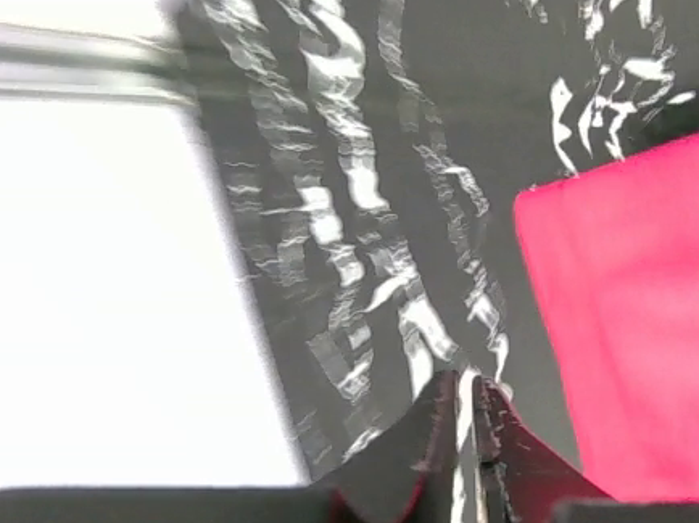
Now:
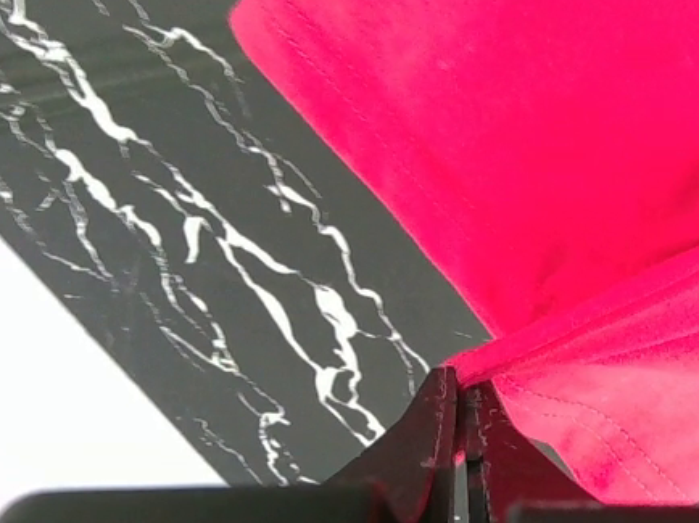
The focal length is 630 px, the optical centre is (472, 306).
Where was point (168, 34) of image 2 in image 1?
[443, 172]
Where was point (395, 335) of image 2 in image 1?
hidden
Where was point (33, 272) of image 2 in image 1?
[221, 252]
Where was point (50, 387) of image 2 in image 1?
[181, 336]
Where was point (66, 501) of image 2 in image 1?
on the gripper
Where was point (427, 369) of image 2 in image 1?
hidden
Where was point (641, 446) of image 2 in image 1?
out of view
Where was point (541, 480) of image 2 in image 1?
on the gripper
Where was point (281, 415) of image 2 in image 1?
hidden
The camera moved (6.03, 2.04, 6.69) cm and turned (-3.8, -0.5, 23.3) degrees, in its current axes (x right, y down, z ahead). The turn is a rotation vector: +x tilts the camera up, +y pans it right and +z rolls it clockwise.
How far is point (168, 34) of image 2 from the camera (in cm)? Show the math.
Match in image 1: (443, 172)
Lens distortion: small
Without the rotation = (443, 172) rotated by (3.8, 0.5, -23.3) degrees = (388, 151)
Shift in x = 388 - 168 = 220 px
Pixels from centre = 388 - 472 = -84 px
Depth = (focal length * move right - pixels from centre * move ahead) / shift = (630 * 6.03 - (-84) * 6.69) / 220 = (3798.9 - (-561.96)) / 220 = 4360.86 / 220 = 19.8 cm
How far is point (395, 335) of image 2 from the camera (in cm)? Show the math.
Match in image 1: hidden, so can't triangulate
Depth by eye ~ 21.6 cm
